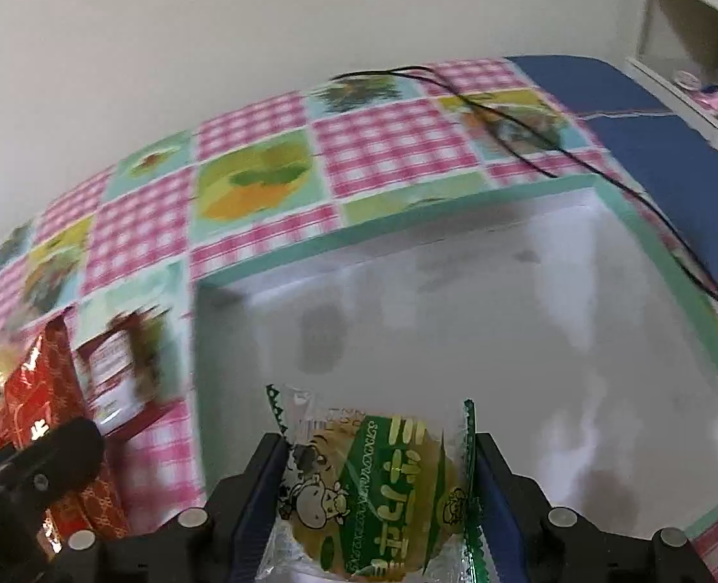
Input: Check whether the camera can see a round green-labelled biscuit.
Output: Yes
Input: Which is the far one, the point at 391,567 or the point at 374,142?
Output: The point at 374,142
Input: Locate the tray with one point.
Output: 680,296
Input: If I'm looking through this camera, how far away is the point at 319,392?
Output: Around 215 mm
